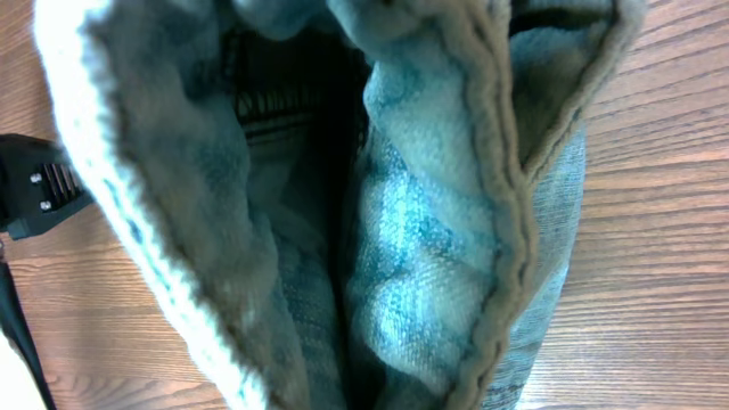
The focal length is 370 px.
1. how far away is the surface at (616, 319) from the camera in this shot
0.236 meters
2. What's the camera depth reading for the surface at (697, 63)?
0.193 meters
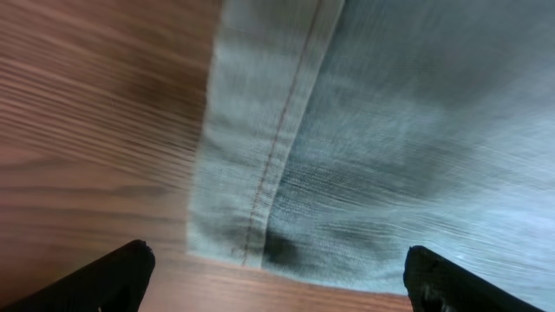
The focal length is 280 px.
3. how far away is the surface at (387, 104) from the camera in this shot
0.101 meters
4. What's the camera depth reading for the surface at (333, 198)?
0.125 meters
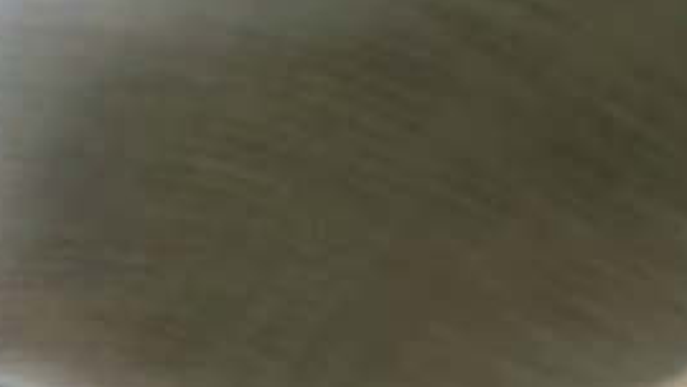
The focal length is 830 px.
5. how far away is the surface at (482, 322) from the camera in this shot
0.081 meters
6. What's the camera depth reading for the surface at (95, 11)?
0.072 meters
